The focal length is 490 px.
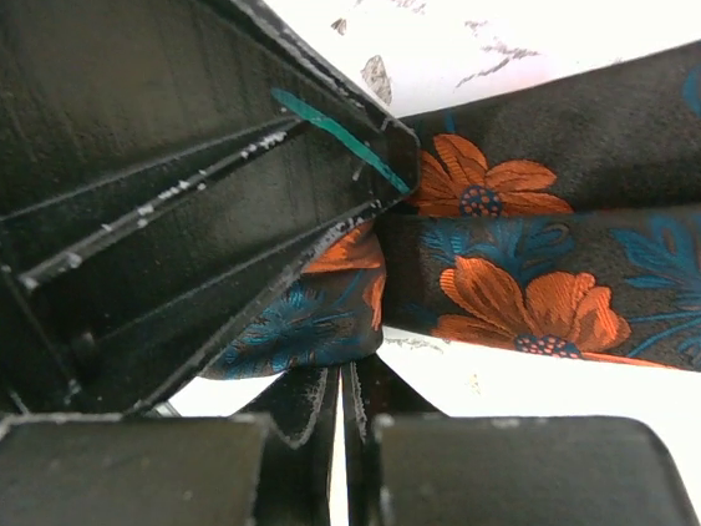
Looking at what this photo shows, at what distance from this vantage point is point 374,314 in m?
0.12

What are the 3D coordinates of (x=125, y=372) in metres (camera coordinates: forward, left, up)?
(0.066, 0.031, -0.015)

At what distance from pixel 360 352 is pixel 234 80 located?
0.06 metres

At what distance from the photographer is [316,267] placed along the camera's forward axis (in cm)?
10.5

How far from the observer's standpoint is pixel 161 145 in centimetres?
6.5

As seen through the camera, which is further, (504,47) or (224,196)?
(504,47)

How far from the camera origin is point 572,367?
11.3 cm

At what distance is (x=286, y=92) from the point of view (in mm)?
75

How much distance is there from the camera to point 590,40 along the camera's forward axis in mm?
86

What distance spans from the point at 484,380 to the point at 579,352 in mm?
35

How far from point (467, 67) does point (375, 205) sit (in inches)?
1.38

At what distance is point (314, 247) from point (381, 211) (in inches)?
0.74

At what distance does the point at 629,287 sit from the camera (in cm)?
8.9

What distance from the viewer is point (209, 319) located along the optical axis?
2.91 inches

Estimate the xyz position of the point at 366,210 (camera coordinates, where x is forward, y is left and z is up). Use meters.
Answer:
(0.096, -0.003, 0.010)

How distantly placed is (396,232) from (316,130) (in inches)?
1.66

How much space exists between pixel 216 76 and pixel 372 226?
2.41 inches

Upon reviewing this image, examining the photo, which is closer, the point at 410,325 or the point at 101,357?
the point at 101,357

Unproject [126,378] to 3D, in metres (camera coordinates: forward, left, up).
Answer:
(0.065, 0.030, -0.016)

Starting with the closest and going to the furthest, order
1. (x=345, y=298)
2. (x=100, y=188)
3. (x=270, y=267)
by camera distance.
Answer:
(x=100, y=188) < (x=270, y=267) < (x=345, y=298)

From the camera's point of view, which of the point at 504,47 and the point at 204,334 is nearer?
the point at 204,334

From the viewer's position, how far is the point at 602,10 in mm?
83

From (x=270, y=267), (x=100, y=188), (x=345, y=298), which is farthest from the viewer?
(x=345, y=298)
